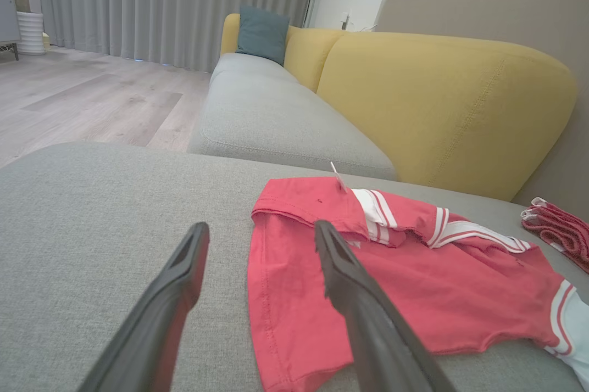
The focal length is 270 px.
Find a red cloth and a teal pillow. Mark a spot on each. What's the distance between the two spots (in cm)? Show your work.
Red cloth: pixel (554, 219), depth ≈ 41.1 cm
Teal pillow: pixel (264, 26), depth ≈ 244.1 cm
Offset in the image plane ≈ 174.5 cm
Depth offset = 244.1 − 41.1 = 203.0 cm
Distance = √(offset in the image plane² + depth offset²) = √(174.5² + 203.0²) = 267.7 cm
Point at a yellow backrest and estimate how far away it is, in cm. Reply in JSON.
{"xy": [459, 102], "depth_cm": 61.8}
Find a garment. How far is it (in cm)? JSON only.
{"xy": [478, 294], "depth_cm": 26.9}
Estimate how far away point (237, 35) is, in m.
2.490
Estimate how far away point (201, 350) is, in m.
0.191
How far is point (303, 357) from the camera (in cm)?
19.2
